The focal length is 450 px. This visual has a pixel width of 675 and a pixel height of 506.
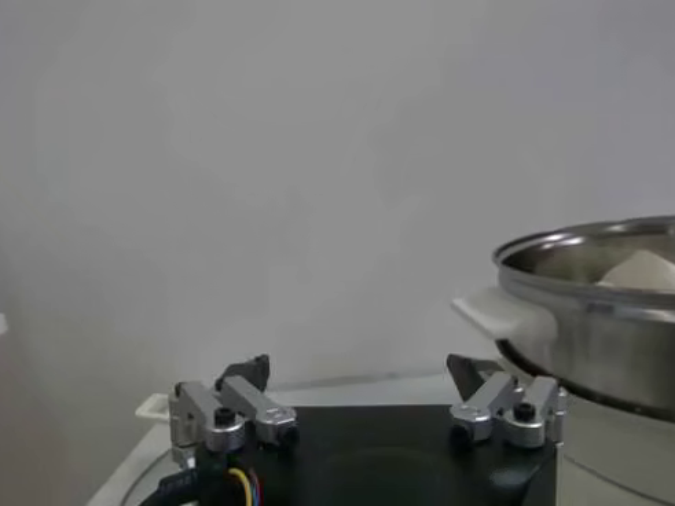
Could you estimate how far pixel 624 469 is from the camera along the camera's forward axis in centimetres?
26.5

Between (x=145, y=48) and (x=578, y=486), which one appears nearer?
(x=578, y=486)

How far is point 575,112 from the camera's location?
60.2cm

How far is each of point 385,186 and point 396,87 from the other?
0.132 metres

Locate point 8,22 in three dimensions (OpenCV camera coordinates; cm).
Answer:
(-44.4, -31.1, 60.6)

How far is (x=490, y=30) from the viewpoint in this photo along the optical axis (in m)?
0.587

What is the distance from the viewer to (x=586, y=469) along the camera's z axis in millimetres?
288

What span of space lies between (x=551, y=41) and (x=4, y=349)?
91.8 cm

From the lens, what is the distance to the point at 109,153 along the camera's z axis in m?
0.637

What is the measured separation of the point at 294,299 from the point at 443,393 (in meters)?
0.248

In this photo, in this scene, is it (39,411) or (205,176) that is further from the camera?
(39,411)

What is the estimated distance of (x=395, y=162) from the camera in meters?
0.625

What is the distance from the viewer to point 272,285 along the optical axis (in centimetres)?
66.5

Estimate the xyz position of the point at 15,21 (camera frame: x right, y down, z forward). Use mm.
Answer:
(-435, -312, 606)

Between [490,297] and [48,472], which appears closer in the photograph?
[490,297]

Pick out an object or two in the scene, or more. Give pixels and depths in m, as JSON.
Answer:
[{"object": "steamer", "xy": [635, 344], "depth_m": 0.243}]

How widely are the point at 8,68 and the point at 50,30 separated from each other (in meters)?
0.080

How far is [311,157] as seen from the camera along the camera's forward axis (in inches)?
24.70
